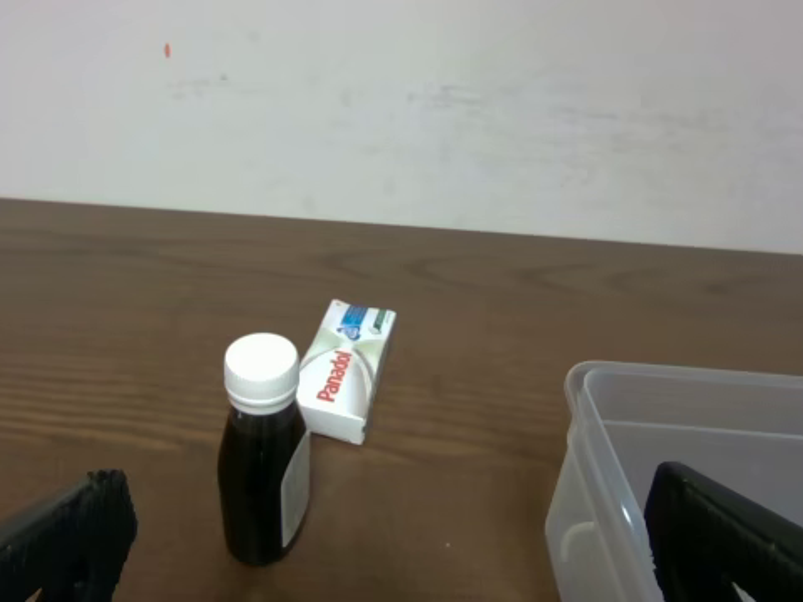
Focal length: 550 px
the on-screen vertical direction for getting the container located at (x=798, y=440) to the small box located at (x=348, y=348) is up
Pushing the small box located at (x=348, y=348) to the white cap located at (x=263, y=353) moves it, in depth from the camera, closer
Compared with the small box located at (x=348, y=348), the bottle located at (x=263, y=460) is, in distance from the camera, closer.
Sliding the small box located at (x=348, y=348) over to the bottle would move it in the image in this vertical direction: down.
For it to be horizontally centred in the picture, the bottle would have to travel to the right.
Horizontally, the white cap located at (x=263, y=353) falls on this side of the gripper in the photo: left
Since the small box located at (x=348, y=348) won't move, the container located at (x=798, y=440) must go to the left in the image to meet it.
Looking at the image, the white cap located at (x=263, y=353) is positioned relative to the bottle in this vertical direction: up.
